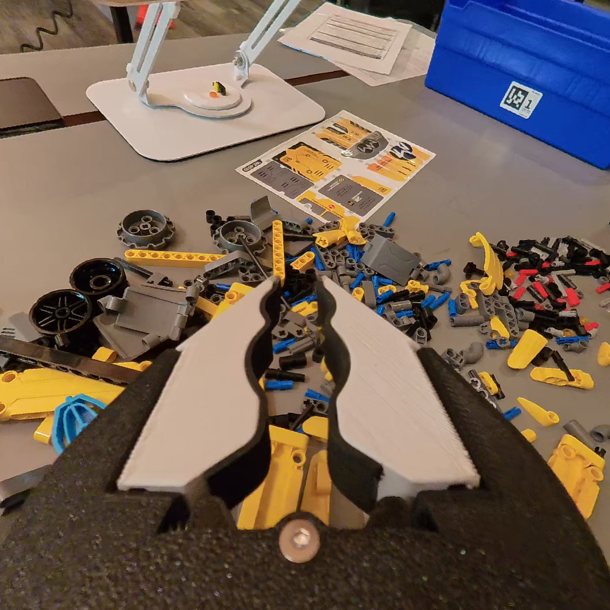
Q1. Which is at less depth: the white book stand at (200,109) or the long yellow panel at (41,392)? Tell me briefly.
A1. The long yellow panel, by the look of it.

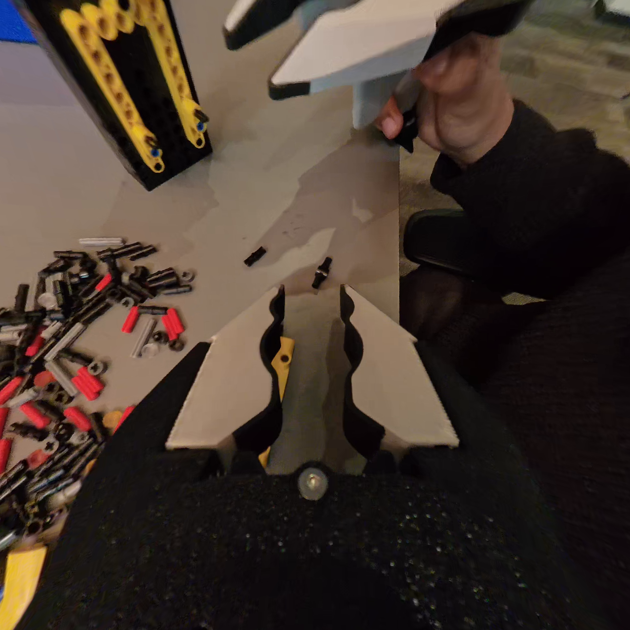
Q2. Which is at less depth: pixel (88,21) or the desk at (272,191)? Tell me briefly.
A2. Pixel (88,21), by the look of it.

